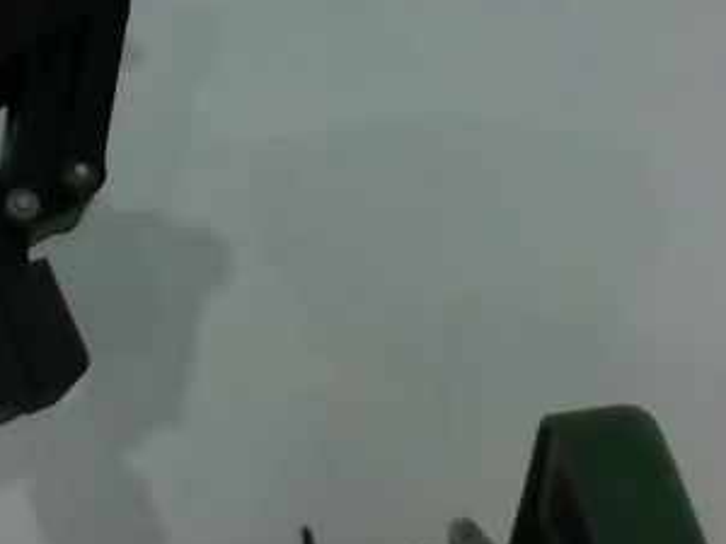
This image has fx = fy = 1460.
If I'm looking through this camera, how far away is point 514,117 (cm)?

About 39.4 centimeters

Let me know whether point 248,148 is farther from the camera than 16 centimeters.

Yes

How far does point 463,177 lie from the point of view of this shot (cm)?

About 37.5 centimeters

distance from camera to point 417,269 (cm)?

About 35.1 centimeters

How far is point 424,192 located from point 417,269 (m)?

About 0.026 meters

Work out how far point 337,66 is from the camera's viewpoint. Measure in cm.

About 38.5 centimeters

